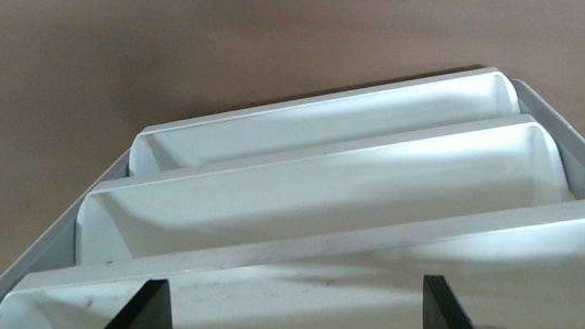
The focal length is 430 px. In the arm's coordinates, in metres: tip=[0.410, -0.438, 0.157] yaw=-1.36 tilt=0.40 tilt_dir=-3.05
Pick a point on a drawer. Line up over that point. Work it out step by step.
Drawer: pixel (322, 297)
Where the gripper would land: (299, 277)
Error right in the picture ≈ 0.008 m
Error up in the picture ≈ -0.009 m
Picture right, in the arm's axes = (cos(yaw), sin(yaw)) = (cos(-1.36), sin(-1.36)) = (0.209, -0.978)
Picture up, in the arm's axes = (-sin(yaw), cos(yaw)) = (0.978, 0.209)
Move = error right × picture right + error up × picture up = 0.008 × (0.209, -0.978) + (-0.009) × (0.978, 0.209) = (-0.007, -0.010) m
Goal = tip + move = (0.410, -0.438) + (-0.007, -0.010) = (0.403, -0.448) m
Length of the move = √((-0.007)² + (-0.010)²) = 0.012 m
Lined up already (within 0.02 m)? 0.012 < 0.02, so yes
